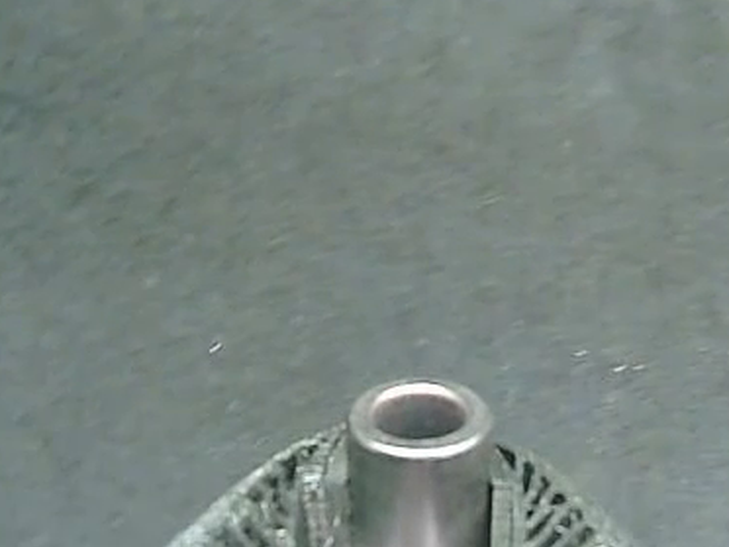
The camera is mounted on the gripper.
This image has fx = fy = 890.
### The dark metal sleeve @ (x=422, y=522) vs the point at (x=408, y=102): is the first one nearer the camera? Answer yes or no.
yes

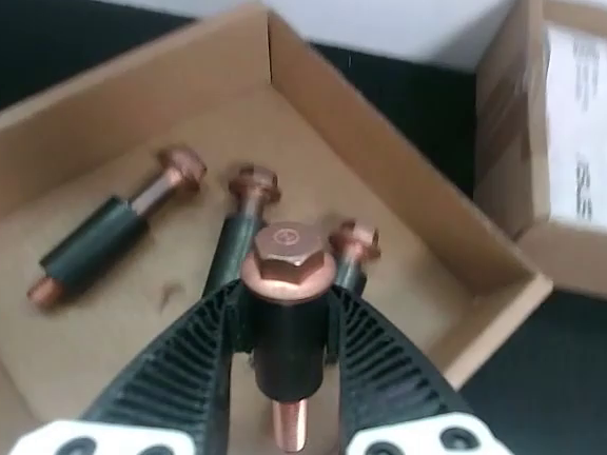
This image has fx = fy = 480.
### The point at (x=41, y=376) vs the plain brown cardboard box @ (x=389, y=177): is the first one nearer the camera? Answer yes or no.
yes

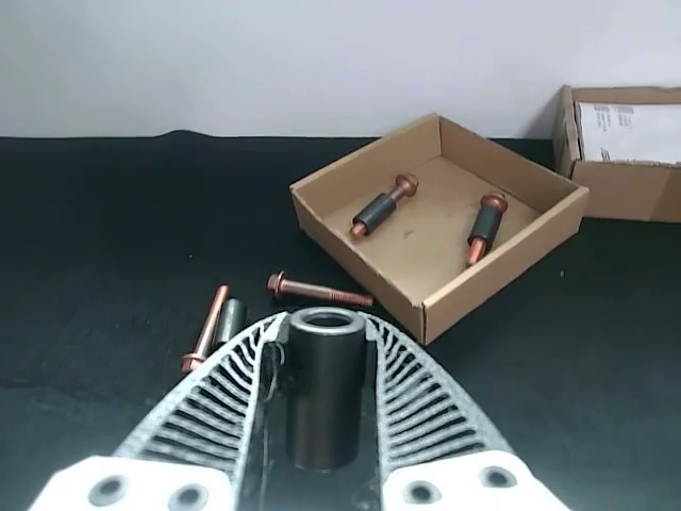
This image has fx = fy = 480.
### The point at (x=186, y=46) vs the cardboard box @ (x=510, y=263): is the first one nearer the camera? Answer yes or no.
no

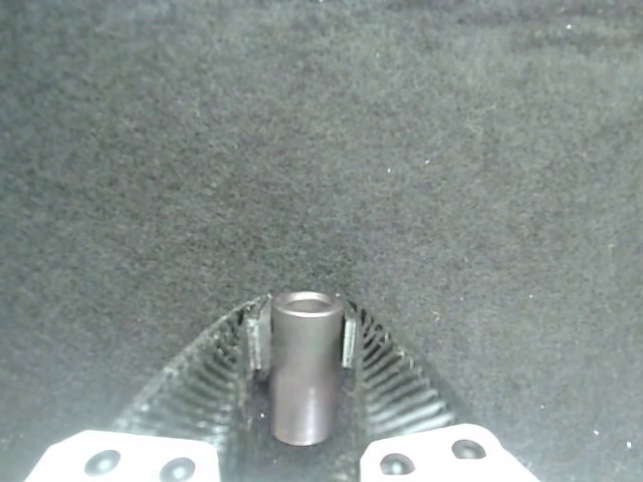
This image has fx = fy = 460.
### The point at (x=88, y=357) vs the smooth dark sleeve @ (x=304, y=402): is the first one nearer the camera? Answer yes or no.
no

